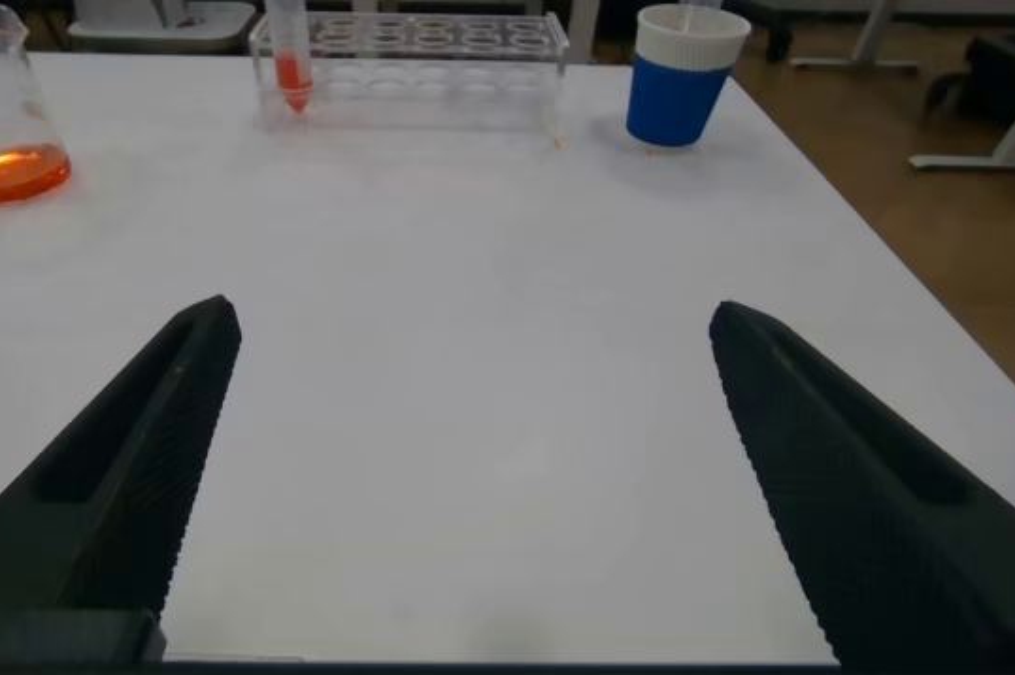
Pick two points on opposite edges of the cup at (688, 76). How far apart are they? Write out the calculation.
Physical size ≈ 6.4 cm
Edge pixels: (634, 70), (724, 80)
Apparent size = √((724 − 634)² + (80 − 70)²) = 91 px
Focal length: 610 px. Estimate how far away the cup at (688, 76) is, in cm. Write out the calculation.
Distance = focal length × physical size ÷ apparent size = 610 × 6.4 ÷ 91 = 42.9 cm
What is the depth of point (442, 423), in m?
0.291
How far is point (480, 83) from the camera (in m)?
0.492
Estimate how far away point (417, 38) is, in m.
0.490
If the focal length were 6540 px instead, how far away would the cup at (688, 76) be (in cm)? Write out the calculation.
Distance = focal length × physical size ÷ apparent size = 6540 × 6.4 ÷ 91 = 460.0 cm
